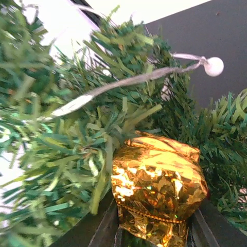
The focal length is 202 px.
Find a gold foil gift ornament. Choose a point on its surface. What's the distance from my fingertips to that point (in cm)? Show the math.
Where the fingertips would meet: at (153, 194), depth: about 9.6 cm
Gold foil gift ornament: at (157, 188), depth: about 7.0 cm
Forward = object depth - fingertip depth = 7.0 - 9.6 = -2.6 cm
Right of the fingertips: about 0.1 cm
Down from the fingertips: about -1.1 cm
Total distance = sqrt(forward^2 + right^2 + down^2) = sqrt((-2.6)^2 + 0.1^2 + (-1.1)^2) = 2.8 cm
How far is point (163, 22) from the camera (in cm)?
71.2
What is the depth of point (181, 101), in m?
0.155
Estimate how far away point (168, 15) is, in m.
0.714
